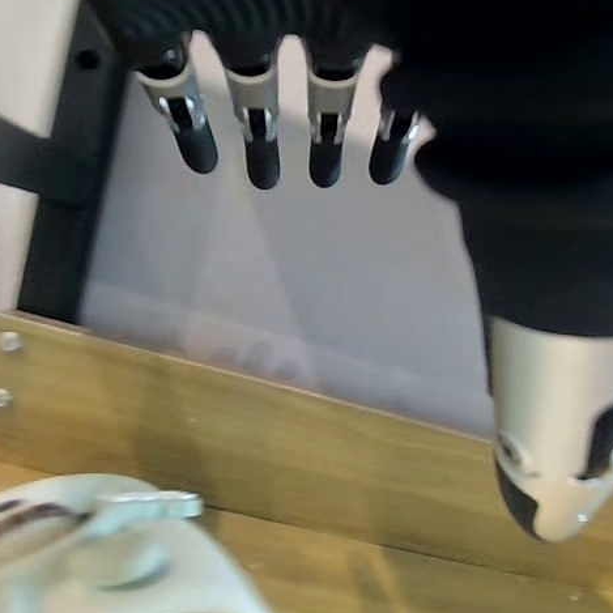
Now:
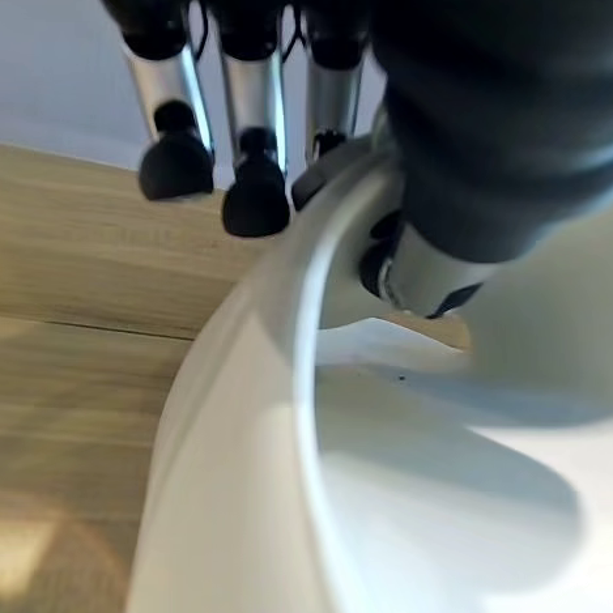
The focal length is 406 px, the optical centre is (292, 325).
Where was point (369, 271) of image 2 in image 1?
on the gripper
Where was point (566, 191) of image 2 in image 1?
on the gripper
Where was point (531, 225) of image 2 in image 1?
on the gripper
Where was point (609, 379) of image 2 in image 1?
out of view
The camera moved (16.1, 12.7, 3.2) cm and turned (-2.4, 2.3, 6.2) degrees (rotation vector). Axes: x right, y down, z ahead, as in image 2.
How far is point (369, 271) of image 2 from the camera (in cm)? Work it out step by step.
In image 1: it moves with the camera, so can't triangulate
Depth ≈ 10.8 cm
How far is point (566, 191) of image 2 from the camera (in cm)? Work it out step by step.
In image 1: it moves with the camera, so can't triangulate
Depth ≈ 6.0 cm
